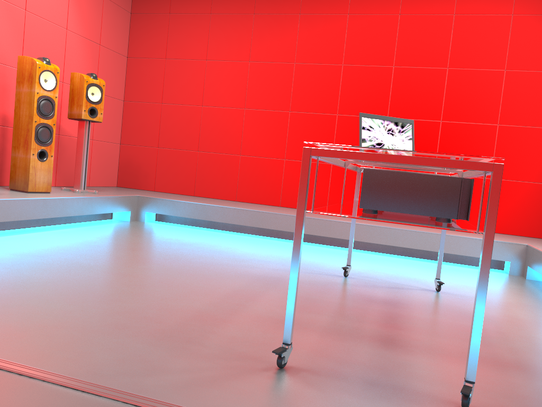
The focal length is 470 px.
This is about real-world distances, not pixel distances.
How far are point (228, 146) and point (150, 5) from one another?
187 cm

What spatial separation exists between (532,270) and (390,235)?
106 centimetres

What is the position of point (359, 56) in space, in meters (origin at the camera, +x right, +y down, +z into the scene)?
(0.88, -1.46, 4.68)

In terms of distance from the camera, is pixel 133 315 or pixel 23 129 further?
pixel 23 129

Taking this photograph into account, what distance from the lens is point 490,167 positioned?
1260 millimetres

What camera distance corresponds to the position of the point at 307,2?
4.81 metres

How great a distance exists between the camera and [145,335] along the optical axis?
5.20 ft

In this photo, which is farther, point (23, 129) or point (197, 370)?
point (23, 129)

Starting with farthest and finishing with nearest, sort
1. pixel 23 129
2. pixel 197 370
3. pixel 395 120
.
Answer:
pixel 23 129 > pixel 395 120 > pixel 197 370

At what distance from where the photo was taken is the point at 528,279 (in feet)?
11.5

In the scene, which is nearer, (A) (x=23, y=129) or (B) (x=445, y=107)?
(A) (x=23, y=129)

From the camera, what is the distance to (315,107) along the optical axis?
4821 mm

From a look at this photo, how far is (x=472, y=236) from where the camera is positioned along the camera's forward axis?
3.83 metres

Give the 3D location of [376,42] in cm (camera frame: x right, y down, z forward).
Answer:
(104, -158, 463)

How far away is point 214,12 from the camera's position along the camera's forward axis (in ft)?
16.7

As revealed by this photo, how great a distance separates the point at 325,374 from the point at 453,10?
411 cm

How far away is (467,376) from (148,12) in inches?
204

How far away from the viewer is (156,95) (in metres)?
5.33

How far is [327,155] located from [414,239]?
105 inches

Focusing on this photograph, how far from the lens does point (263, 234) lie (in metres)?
4.39

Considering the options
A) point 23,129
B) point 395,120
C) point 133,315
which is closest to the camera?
point 133,315

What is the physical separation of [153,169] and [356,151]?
4190 mm

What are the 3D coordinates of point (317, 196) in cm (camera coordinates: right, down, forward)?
(48, -7, 484)
